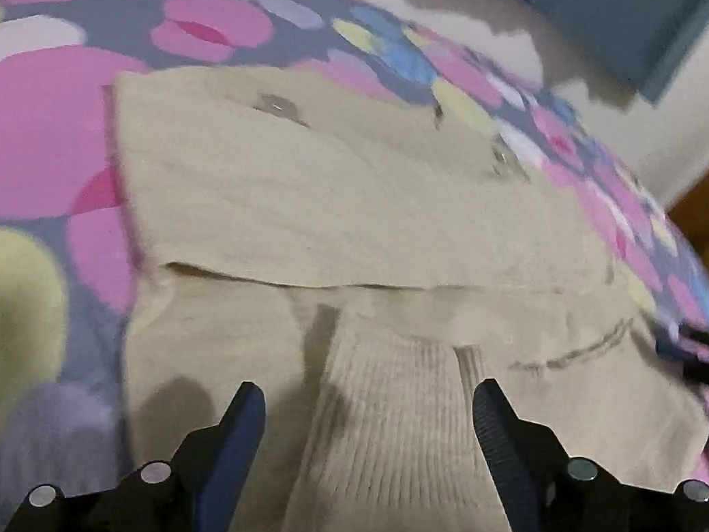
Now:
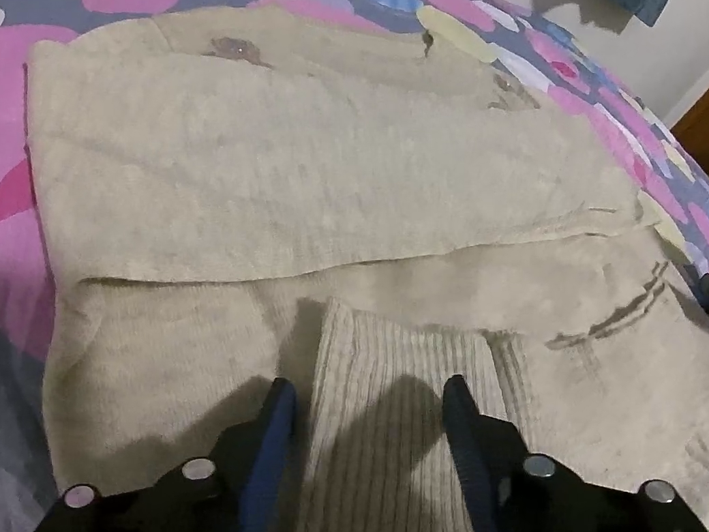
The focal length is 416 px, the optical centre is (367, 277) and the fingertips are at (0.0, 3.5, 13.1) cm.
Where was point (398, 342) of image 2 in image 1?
[389, 342]
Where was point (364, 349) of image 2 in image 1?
[364, 343]
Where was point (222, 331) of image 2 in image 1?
[261, 316]
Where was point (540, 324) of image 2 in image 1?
[502, 350]
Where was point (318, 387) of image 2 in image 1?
[328, 364]
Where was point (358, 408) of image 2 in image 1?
[356, 383]
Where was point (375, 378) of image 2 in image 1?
[370, 362]
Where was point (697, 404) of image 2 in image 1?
[646, 436]
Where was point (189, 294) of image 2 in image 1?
[240, 287]
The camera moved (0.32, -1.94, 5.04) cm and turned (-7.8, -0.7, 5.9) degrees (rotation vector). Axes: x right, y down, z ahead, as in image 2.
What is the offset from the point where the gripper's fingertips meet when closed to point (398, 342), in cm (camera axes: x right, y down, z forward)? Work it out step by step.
Match in image 1: (389, 342)
Lens distortion: small
Without the rotation = (389, 342) rotated by (7.8, 0.7, -5.9) degrees = (397, 282)
Disparity in y = 282 - 342 = -60 px
Pixels from centre = 282 - 277 = 5 px
Depth = (focal length * move down - pixels from centre * move ahead) / disparity = (416 * (-1.94) - 5 * 5.04) / (-60) = (-807.04 - 25.2) / (-60) = -832.24 / (-60) = 13.9 cm
Right of the camera = (x - centre x) * depth / focal length = (398 - 367) * 13.9 / 416 = 1.0 cm
Down from the camera = (y - centre y) * depth / focal length = (342 - 277) * 13.9 / 416 = 2.2 cm
Offset = (right, down, depth) - fingertips = (1.0, 2.2, 13.9) - (0.0, 3.5, 13.1) = (1.0, -1.3, 0.8) cm
Between the fingers? maybe
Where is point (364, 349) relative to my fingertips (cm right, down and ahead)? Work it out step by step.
Match in image 1: (364, 343)
Lens distortion: small
Without the rotation = (364, 343) rotated by (7.8, 0.7, -5.9) degrees = (373, 286)
Disparity in y = 286 - 349 = -63 px
Pixels from centre = 286 - 277 = 9 px
Depth = (focal length * move down - pixels from centre * move ahead) / disparity = (416 * (-1.94) - 9 * 5.04) / (-63) = (-807.04 - 45.36) / (-63) = -852.4 / (-63) = 13.5 cm
Right of the camera = (x - centre x) * depth / focal length = (364 - 367) * 13.5 / 416 = -0.1 cm
Down from the camera = (y - centre y) * depth / focal length = (349 - 277) * 13.5 / 416 = 2.3 cm
Offset = (right, down, depth) - fingertips = (-0.1, 2.3, 13.5) - (0.0, 3.5, 13.1) = (-0.1, -1.2, 0.4) cm
Between the fingers? maybe
